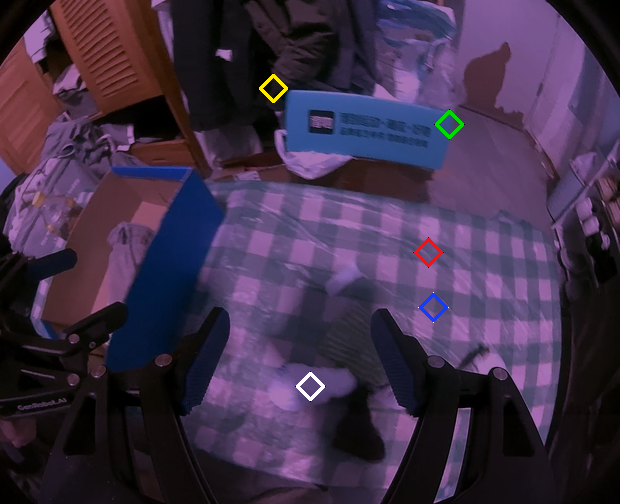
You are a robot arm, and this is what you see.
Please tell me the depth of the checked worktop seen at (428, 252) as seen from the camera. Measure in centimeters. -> Looks like 32.0 centimeters.
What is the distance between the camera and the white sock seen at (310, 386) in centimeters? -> I'd estimate 22.3 centimeters.
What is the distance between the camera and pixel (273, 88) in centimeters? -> The depth is 39.8 centimeters.
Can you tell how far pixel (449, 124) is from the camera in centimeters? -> Depth: 38.2 centimeters.
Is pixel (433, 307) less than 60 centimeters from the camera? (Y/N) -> Y
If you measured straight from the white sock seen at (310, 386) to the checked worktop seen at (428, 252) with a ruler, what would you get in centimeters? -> The distance is about 23.9 centimeters.
